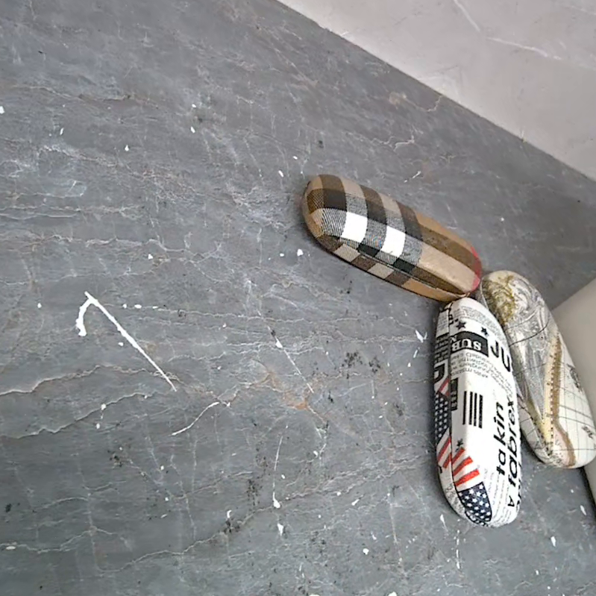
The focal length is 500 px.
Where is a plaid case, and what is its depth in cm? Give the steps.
Location: (362, 224)
Endpoints: (373, 274), (407, 206)
Size in the image = √((407 - 373)² + (274 - 206)²) = 76 px
Real size ≈ 5.5 cm
Depth = focal length · real size / size in the image = 500 · 5.5 / 76 = 36.2 cm
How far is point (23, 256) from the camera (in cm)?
26.5
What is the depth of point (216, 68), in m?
0.405
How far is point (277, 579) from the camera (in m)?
0.256
